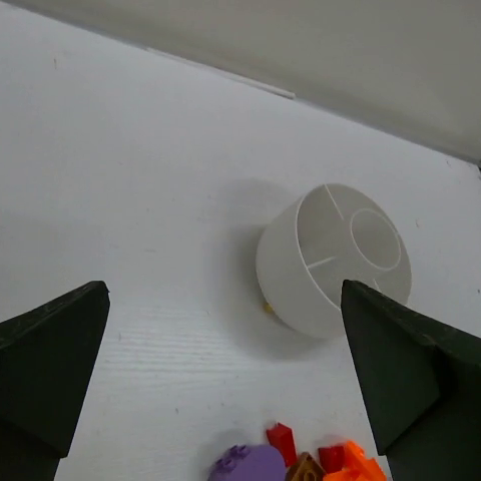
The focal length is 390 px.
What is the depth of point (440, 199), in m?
0.684
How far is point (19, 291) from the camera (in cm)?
31.2
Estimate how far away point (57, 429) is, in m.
0.110
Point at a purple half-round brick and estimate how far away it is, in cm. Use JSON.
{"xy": [245, 463], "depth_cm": 31.0}
